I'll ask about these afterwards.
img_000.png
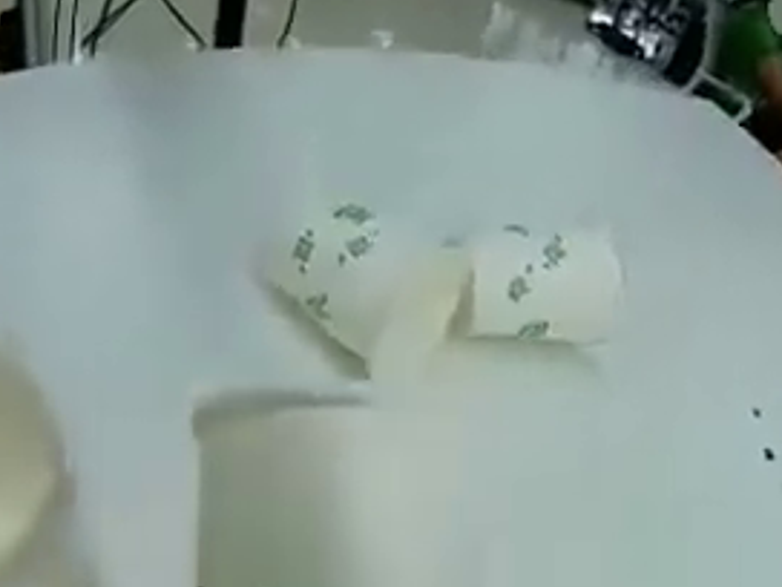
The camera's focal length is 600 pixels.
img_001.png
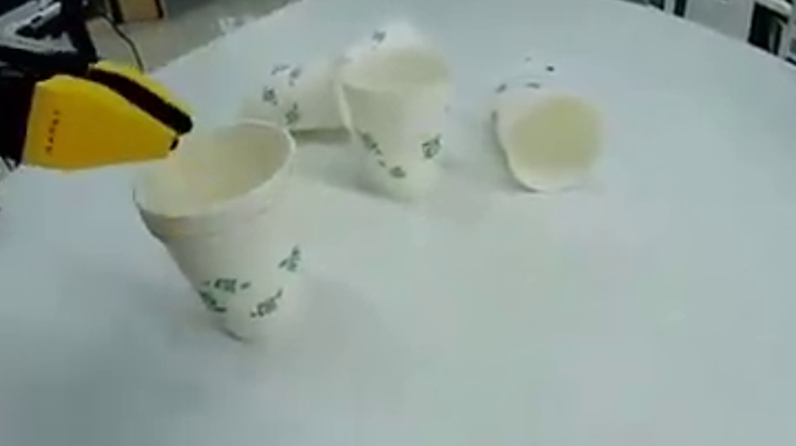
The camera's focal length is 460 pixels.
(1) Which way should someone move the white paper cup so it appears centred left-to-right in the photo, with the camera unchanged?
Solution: right
